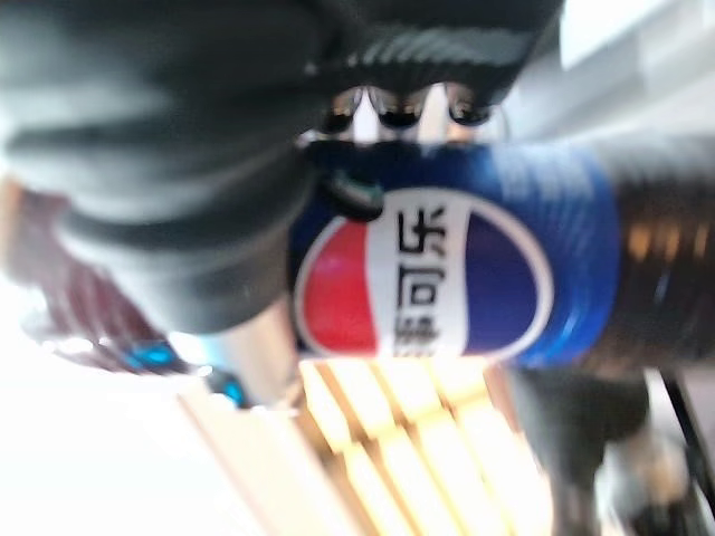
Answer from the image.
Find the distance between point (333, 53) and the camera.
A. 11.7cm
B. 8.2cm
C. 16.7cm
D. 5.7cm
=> D
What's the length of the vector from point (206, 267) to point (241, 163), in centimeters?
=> 2.0cm
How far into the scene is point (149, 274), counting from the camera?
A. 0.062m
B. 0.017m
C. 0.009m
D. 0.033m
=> A
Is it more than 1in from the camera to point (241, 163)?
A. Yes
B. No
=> A
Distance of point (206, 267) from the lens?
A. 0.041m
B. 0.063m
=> B
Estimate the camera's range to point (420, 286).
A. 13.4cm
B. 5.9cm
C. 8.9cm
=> C
